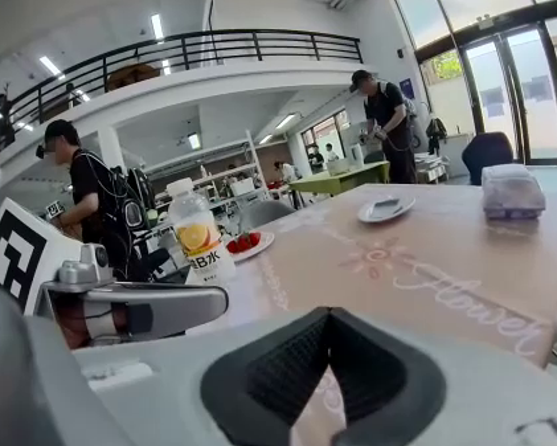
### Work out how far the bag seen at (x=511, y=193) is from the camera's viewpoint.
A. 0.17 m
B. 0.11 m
A

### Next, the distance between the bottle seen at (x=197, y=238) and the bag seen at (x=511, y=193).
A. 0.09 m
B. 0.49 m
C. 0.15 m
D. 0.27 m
B

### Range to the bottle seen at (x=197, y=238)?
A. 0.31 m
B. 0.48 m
A

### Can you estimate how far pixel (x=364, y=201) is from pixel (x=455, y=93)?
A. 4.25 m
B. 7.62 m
A

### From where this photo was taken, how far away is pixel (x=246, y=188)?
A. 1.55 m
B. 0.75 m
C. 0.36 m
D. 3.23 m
D

